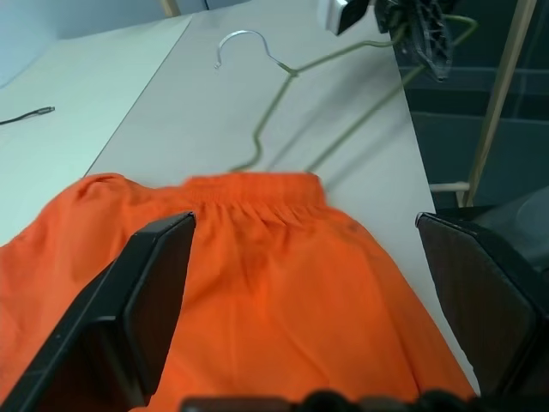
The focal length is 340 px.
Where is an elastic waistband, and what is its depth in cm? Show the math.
Pixel: (246, 188)
Edge pixels: (183, 186), (322, 189)
Apparent size = √((322 − 183)² + (189 − 186)²) = 139 px
True size ≈ 12.3 cm
Distance = focal length × true size / apparent size = 340 × 12.3 / 139 = 30.1 cm
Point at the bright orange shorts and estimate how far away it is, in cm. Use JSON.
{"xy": [298, 306], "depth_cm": 22.4}
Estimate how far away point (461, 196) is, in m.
1.19
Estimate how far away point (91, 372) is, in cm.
6.0
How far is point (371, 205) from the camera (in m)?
0.28
